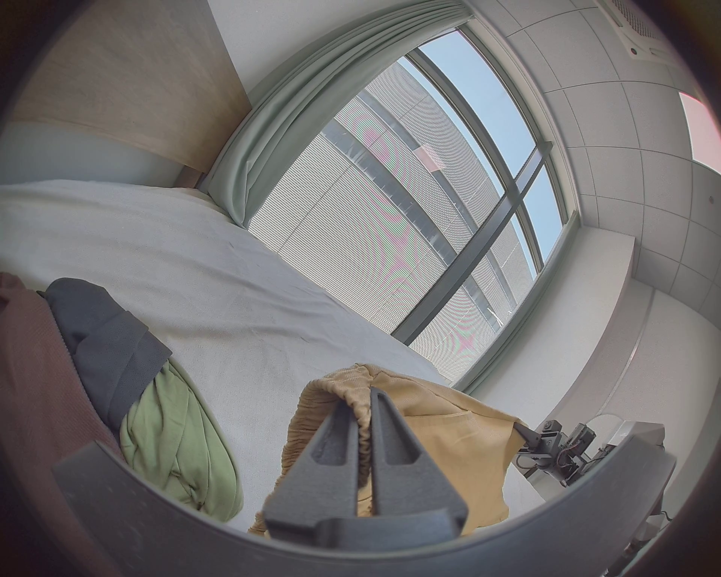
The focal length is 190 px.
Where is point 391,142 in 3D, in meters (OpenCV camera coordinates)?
(0.189, -0.889, 0.989)

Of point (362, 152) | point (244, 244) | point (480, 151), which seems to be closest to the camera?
point (244, 244)

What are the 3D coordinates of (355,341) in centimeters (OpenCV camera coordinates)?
(-1.6, 19.4, 71.9)

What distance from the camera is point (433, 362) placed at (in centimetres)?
158.4

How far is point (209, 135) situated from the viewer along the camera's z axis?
20.78 inches

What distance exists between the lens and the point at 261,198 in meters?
0.819

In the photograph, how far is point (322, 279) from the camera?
116.6 centimetres

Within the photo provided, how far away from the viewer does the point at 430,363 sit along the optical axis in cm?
143.2

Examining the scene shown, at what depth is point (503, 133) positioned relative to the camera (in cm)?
111.2

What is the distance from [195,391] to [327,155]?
1134mm

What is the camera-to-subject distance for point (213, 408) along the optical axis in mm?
163

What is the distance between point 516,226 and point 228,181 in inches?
84.98

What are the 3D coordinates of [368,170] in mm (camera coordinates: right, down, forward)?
(51, -690, 1015)

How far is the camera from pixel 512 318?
1614mm

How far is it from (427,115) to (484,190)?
0.733 metres

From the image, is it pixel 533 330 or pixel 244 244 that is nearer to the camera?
pixel 244 244

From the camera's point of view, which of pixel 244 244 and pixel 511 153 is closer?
pixel 244 244

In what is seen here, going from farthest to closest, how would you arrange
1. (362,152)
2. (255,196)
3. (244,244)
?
1. (362,152)
2. (255,196)
3. (244,244)

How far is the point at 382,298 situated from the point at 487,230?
3.303 ft

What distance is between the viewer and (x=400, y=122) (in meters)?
0.957

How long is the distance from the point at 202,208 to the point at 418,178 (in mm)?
1183

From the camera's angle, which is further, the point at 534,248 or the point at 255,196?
the point at 534,248

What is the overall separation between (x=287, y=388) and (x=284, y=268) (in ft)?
2.114
